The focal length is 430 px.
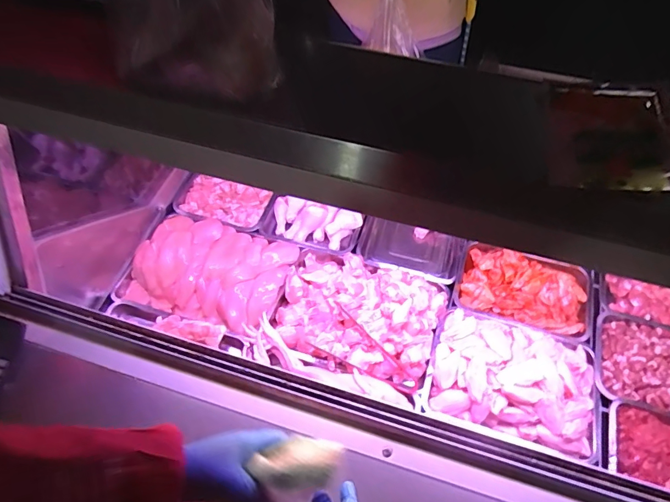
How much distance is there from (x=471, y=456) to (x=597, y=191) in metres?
0.40

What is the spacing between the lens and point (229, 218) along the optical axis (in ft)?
3.74

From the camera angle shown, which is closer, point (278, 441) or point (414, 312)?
point (278, 441)

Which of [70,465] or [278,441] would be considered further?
[278,441]

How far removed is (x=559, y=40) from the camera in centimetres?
170.3

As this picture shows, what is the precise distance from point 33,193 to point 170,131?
2.826 feet

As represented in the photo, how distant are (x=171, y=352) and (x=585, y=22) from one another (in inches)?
72.65

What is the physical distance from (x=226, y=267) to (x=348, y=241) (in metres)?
0.31

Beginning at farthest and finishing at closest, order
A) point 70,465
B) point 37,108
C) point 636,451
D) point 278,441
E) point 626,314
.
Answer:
point 626,314 → point 636,451 → point 37,108 → point 278,441 → point 70,465

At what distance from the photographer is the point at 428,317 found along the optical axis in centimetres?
94.4

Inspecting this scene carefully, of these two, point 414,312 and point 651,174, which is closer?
point 651,174

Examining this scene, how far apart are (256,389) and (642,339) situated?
32.36 inches

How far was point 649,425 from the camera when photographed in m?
0.82

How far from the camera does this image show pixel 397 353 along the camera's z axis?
0.90 meters

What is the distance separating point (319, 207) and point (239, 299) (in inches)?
11.65

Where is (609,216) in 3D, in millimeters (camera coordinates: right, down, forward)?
(278, -35, 426)

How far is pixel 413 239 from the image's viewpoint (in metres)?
1.13

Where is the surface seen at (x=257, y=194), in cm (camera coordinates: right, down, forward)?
(-20.5, -15.0, 116.3)

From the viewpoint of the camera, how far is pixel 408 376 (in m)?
0.90

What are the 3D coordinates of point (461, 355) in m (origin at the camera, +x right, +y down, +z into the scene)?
(0.263, 0.215, 0.879)

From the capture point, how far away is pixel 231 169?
520 millimetres

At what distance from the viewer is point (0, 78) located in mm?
566

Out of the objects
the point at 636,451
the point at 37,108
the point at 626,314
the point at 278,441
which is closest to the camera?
the point at 278,441
